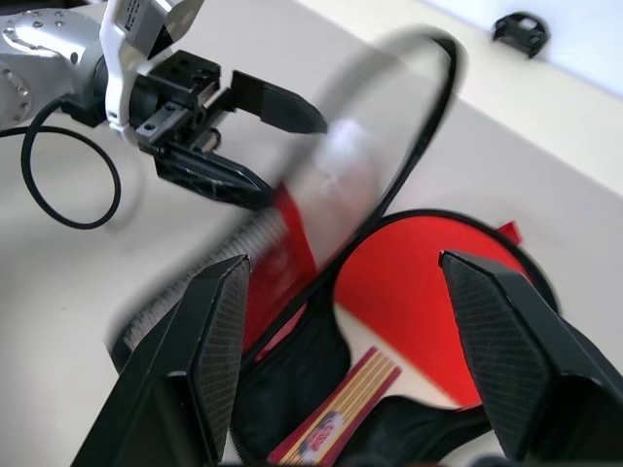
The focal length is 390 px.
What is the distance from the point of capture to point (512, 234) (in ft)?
1.16

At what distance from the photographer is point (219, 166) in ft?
0.70

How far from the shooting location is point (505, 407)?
7.2cm

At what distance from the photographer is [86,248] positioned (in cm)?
31.3

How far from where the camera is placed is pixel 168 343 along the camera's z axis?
66 millimetres

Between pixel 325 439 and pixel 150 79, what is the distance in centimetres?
23.9

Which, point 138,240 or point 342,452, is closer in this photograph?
point 342,452

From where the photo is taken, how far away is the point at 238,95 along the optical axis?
27.8cm

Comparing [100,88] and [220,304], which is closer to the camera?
[220,304]

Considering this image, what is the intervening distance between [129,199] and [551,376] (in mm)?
347

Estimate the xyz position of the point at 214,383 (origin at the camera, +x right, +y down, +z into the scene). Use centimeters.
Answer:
(-1.7, 2.8, 7.0)

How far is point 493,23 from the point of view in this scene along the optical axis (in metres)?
0.60

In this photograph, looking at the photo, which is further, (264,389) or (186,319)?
(264,389)

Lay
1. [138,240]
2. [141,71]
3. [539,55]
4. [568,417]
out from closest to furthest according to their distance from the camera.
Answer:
[568,417] → [141,71] → [138,240] → [539,55]

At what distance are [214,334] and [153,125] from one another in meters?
0.18

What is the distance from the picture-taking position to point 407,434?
248 millimetres

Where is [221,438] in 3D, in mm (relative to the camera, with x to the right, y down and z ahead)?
(-16, 39, 72)

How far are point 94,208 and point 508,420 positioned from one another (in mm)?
347

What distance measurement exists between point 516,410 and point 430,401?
0.21 meters

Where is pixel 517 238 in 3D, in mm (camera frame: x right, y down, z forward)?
(195, 5, 353)

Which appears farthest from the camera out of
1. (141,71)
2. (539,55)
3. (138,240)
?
(539,55)

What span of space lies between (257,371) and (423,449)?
0.392ft

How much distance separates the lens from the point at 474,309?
86 millimetres
